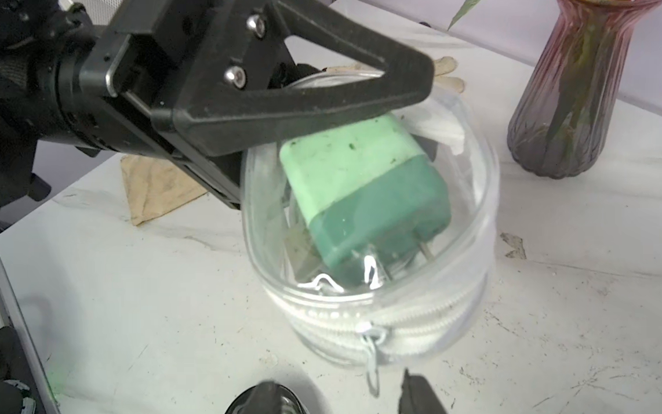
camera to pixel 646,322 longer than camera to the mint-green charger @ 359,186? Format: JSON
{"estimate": true}
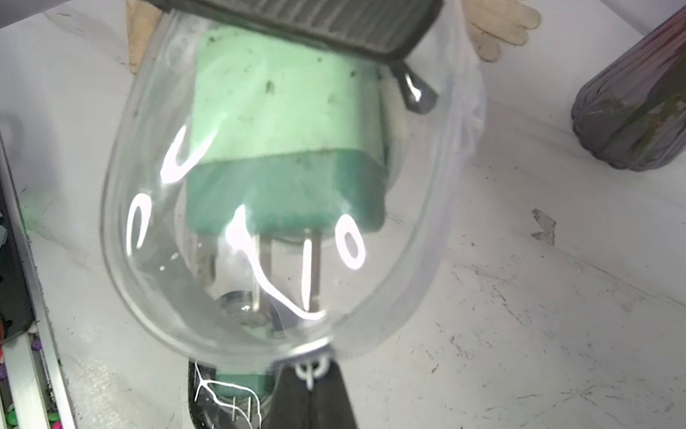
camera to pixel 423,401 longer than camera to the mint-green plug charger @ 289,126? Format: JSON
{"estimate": true}
